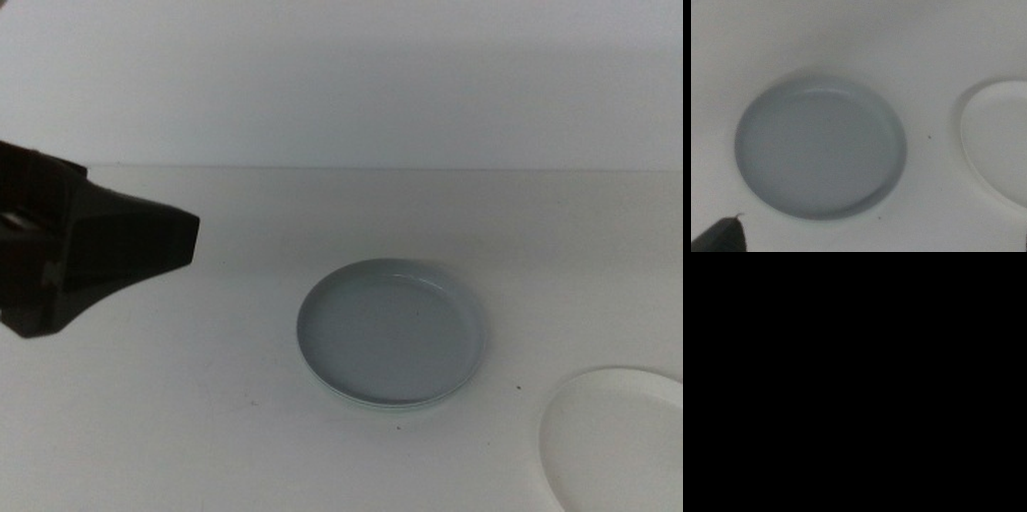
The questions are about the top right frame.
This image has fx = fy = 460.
- How wide should I open the fingers to get around the pale grey shallow round bowl at 821,145?
A. 0.9 inches B. 7.6 inches C. 1.9 inches D. 3.8 inches
- B
